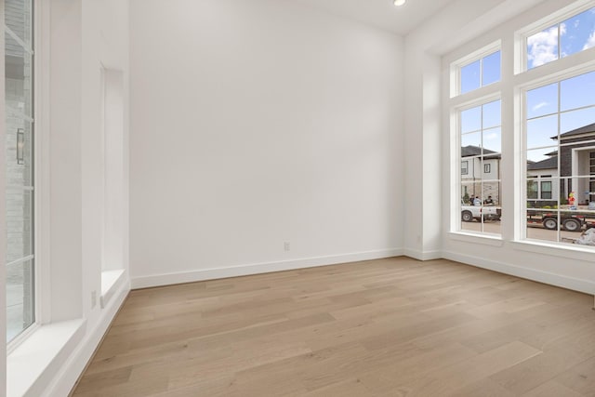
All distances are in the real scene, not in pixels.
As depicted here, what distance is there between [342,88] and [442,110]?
1.57 metres

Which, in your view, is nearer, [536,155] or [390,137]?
[536,155]

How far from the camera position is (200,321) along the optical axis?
6.74 ft

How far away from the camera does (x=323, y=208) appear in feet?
11.9

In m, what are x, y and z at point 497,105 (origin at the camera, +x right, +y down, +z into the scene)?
(2.58, -1.20, 3.47)

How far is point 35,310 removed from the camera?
138 cm

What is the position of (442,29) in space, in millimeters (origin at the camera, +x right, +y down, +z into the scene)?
(1936, -2266, 3607)

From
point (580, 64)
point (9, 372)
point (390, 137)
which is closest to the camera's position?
point (9, 372)

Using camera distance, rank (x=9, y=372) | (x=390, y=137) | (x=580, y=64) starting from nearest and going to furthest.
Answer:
(x=9, y=372) → (x=580, y=64) → (x=390, y=137)

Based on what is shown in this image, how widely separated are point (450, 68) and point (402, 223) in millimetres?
2381

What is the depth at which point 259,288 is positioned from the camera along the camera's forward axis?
2.75 metres

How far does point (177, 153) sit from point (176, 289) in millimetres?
1415

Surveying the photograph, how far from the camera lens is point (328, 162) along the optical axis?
3.66 metres

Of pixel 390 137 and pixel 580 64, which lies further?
pixel 390 137

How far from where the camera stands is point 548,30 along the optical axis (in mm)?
2973

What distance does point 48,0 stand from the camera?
1402 mm

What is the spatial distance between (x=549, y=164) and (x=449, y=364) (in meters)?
2.76

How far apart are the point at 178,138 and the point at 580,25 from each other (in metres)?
4.28

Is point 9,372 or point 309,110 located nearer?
point 9,372

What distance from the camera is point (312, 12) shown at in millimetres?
3578

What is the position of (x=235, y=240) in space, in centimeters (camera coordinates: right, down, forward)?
(-72, 49, 314)

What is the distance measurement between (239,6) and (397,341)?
373 centimetres

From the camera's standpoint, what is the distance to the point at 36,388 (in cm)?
104
